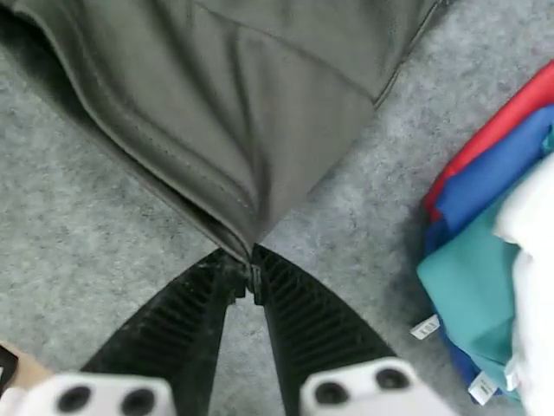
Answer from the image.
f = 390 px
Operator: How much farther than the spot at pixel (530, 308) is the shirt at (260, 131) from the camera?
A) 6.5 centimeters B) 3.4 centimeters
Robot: B)
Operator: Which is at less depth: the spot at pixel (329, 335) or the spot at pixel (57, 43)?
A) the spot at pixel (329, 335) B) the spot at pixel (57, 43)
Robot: A)
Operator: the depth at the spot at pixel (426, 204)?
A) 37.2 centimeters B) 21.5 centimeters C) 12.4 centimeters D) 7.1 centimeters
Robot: B)
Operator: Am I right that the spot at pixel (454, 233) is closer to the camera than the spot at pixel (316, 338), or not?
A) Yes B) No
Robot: B)
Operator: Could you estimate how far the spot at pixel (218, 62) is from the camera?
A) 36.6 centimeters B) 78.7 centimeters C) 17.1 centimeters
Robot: C)
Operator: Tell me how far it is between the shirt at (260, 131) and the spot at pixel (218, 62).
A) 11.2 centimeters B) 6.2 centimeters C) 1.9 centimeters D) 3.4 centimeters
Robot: D)
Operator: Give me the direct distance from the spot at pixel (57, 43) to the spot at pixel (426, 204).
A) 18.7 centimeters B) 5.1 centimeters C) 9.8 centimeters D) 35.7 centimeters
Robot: A)
